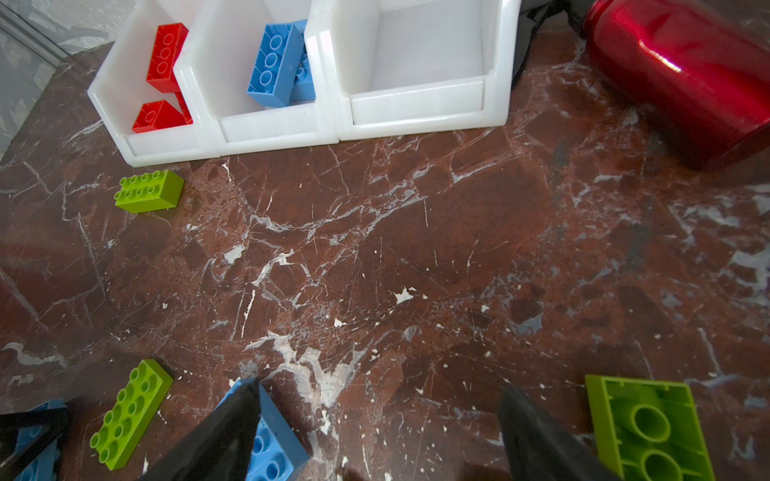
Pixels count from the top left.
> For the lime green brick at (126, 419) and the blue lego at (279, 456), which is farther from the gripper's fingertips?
The lime green brick
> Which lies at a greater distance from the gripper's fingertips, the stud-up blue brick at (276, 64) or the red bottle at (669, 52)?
The stud-up blue brick
